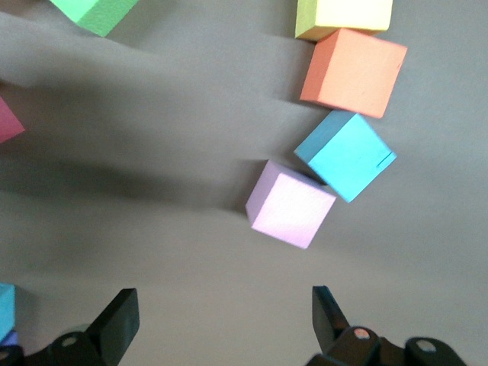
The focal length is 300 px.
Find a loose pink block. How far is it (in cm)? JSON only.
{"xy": [289, 203], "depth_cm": 27.3}
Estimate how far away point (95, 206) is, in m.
0.321
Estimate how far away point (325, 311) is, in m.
0.123
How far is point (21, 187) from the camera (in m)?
0.309
